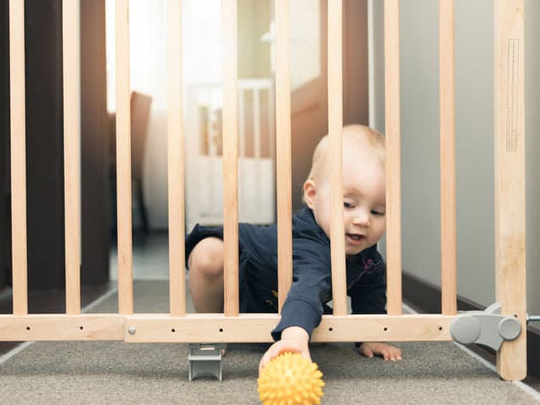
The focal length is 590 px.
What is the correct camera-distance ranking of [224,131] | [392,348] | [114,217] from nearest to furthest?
[224,131], [392,348], [114,217]

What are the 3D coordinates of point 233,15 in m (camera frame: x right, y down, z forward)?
(-0.05, -0.24, 0.76)

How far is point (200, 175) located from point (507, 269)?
2745 mm

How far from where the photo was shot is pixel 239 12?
3691 millimetres

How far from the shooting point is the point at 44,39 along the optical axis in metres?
1.68

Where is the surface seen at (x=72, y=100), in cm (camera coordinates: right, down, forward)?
(-26, -13, 77)

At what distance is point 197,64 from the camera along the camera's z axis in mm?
3733

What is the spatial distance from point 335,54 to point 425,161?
2.37 feet

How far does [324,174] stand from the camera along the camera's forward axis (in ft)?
2.90

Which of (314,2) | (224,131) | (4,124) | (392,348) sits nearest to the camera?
(224,131)

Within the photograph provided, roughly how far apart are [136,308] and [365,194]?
0.77 metres

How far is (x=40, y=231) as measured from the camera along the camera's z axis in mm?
1685

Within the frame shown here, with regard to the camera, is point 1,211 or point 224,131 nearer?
point 224,131

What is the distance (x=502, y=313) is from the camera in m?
0.75

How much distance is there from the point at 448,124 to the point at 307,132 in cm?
143

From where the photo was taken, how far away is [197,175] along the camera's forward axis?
134 inches

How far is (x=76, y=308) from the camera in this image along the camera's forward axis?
30.6 inches

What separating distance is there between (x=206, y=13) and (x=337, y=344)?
3284 millimetres

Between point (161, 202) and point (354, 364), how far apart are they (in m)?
3.30

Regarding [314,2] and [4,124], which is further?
[314,2]

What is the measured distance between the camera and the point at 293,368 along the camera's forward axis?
590mm

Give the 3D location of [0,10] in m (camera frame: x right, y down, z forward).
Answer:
(-0.76, -0.54, 1.63)

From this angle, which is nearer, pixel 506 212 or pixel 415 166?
pixel 506 212
